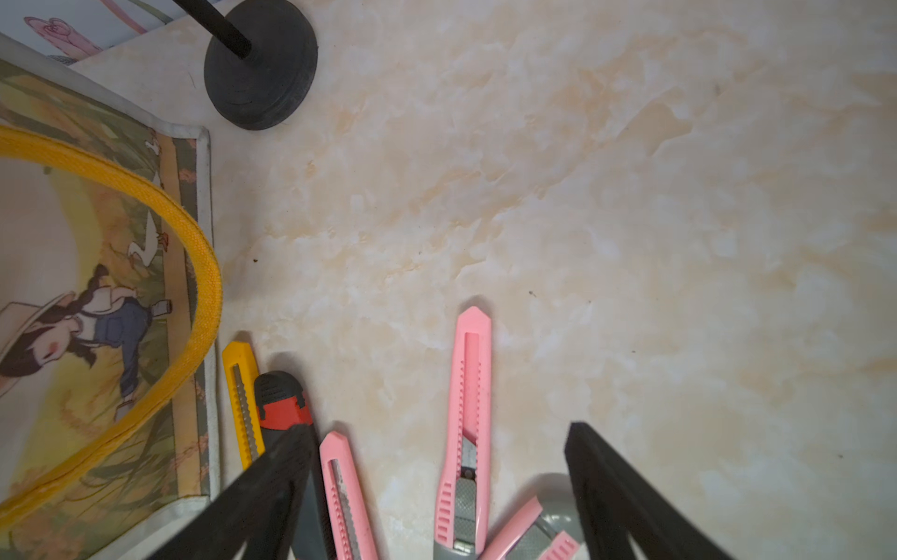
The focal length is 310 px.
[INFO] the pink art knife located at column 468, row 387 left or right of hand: right
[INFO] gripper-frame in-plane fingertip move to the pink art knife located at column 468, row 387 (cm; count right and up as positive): 1.9, -7.3
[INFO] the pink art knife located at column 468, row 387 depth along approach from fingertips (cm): 9.3
